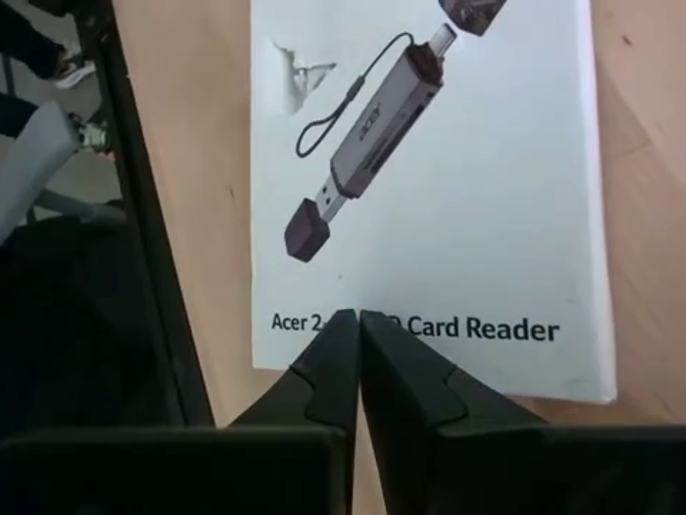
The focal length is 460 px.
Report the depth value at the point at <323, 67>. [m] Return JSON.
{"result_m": 0.119}
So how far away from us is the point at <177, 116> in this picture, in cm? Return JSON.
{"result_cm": 14.0}
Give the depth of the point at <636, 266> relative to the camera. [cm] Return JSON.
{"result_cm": 7.9}
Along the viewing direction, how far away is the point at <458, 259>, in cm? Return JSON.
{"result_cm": 9.6}
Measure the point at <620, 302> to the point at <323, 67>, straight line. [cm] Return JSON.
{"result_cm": 8.6}
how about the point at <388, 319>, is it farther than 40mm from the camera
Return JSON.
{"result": true}
